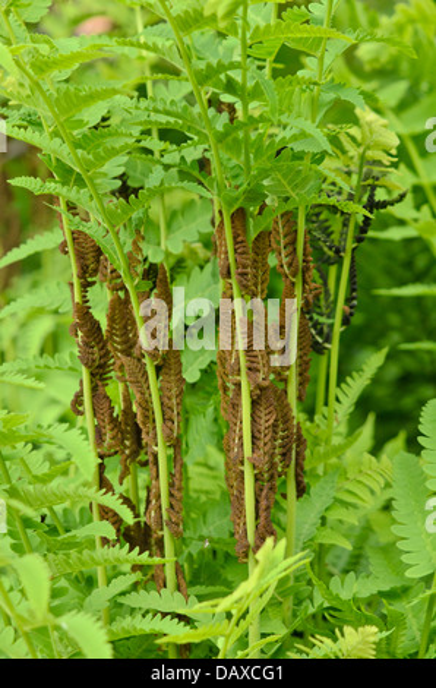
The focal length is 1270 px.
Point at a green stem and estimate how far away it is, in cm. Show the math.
Pixel: (138, 322)
Edge pixels: (19, 63), (173, 590)
Size in the image = sqrt((173 - 19)^2 + (590 - 63)^2) = 549 px
True size ≈ 34.2 cm
Distance from the camera = focal length * true size / size in the image = 1270 * 34.2 / 549 = 79.1 cm
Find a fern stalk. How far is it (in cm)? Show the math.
Pixel: (340, 311)
Edge pixels: (328, 442), (363, 150)
Size in the image = sqrt((363 - 328)^2 + (442 - 150)^2) = 294 px
True size ≈ 20.5 cm
Distance from the camera = focal length * true size / size in the image = 1270 * 20.5 / 294 = 88.6 cm
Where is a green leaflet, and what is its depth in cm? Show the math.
Pixel: (66, 496)
Edge pixels: (10, 491), (130, 511)
Size in the image = sqrt((130 - 10)^2 + (511 - 491)^2) = 122 px
True size ≈ 6.8 cm
Distance from the camera = focal length * true size / size in the image = 1270 * 6.8 / 122 = 70.8 cm
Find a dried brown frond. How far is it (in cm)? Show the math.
Pixel: (171, 395)
Edge pixels: (171, 350), (171, 444)
Size in the image = 444 - 350 = 94 px
True size ≈ 5.9 cm
Distance from the camera = focal length * true size / size in the image = 1270 * 5.9 / 94 = 79.7 cm
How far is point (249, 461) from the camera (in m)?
0.767
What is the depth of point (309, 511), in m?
0.858
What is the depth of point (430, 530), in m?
0.810
